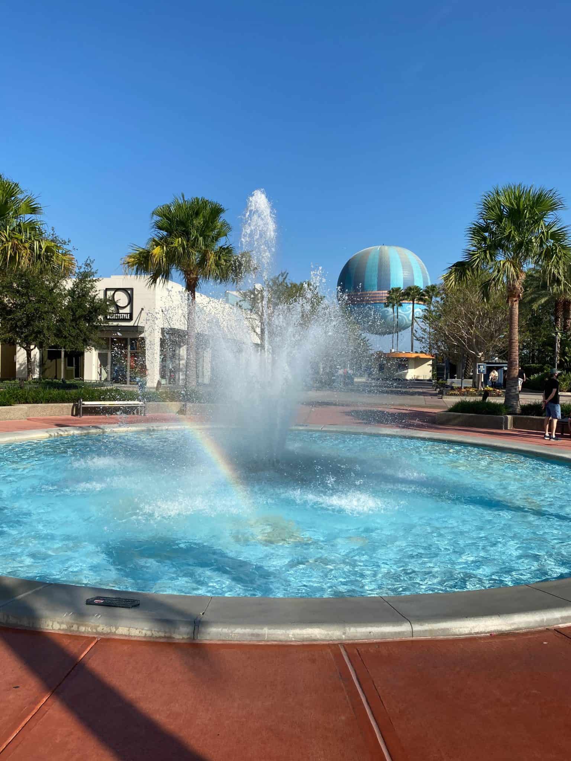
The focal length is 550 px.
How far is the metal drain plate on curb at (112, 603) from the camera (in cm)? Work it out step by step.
Edges: (85, 600), (139, 604)
Real size ~ 37.4 cm
Size in the image = sqrt((139 - 85)**2 + (604 - 600)**2) = 54 px
Depth = focal length * real size / size in the image = 550 * 37.4 / 54 = 380.9 cm
